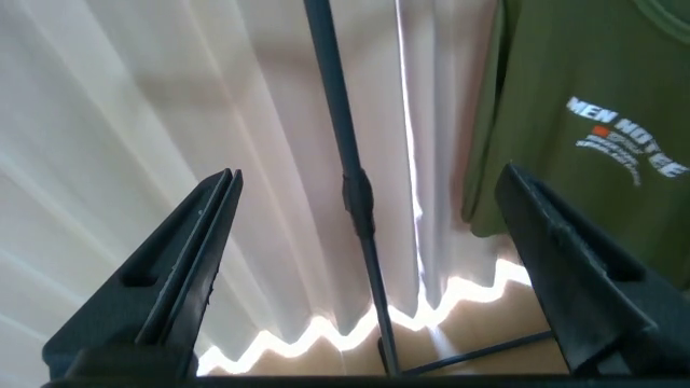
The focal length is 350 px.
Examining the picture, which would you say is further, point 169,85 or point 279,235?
point 279,235

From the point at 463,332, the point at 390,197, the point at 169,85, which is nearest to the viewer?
the point at 169,85

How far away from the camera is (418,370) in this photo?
3.171 feet

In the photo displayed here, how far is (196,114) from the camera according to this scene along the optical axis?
0.481 metres

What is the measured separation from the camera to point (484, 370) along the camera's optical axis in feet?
3.088

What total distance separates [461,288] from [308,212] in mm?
680

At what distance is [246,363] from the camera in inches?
42.08

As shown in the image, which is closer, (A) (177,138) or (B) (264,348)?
(A) (177,138)

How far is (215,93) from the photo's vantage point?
459mm

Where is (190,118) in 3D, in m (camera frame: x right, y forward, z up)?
(-0.207, 0.483, 0.104)

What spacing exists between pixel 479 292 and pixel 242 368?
2.515 ft

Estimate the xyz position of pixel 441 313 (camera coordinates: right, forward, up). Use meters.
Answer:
(0.309, 1.071, -0.368)

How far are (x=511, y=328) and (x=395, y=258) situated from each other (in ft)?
1.657

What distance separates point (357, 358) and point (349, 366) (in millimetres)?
34

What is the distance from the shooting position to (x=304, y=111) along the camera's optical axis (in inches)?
20.54

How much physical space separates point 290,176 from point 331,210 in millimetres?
124

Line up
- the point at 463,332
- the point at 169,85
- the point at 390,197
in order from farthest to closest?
1. the point at 463,332
2. the point at 390,197
3. the point at 169,85

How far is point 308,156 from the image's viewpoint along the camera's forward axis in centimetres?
57.5

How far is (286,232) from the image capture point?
2.199 feet

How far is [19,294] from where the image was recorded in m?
0.659

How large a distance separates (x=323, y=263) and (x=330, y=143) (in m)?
0.304

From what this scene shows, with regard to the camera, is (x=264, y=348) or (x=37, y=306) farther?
(x=264, y=348)

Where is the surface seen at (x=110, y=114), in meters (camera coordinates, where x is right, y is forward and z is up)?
(-0.303, 0.460, 0.103)
